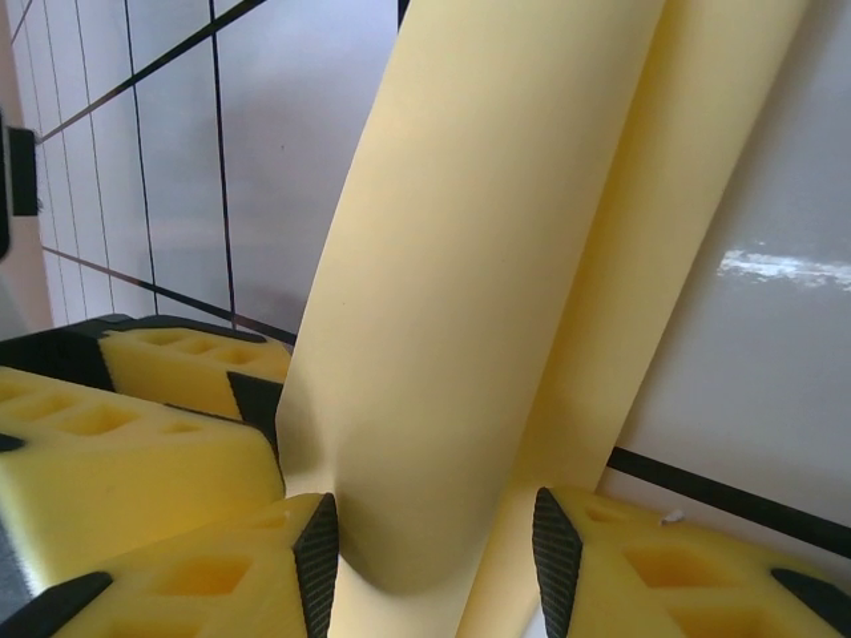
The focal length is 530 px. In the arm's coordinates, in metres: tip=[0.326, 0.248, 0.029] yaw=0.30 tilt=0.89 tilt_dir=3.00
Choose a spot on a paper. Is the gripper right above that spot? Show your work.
Paper: at (492, 293)
Where the gripper would land: (436, 518)
Offset right in the picture ≈ 0.015 m
Offset up in the picture ≈ 0.040 m
Picture right, in the arm's axes = (cos(yaw), sin(yaw)) = (cos(0.30), sin(0.30)) = (0.955, 0.296)
Picture up, in the arm's axes = (-sin(yaw), cos(yaw)) = (-0.296, 0.955)
Move = offset right * picture right + offset up * picture up = 0.015 * (0.955, 0.296) + 0.040 * (-0.296, 0.955) = (0.002, 0.043) m
Target = tip + move = (0.326, 0.248) + (0.002, 0.043) = (0.328, 0.291) m
Distance to move = sqrt(0.002^2 + 0.043^2) = 0.043 m
Lined up (within 0.02 m)? 0.043 >= 0.02, so no
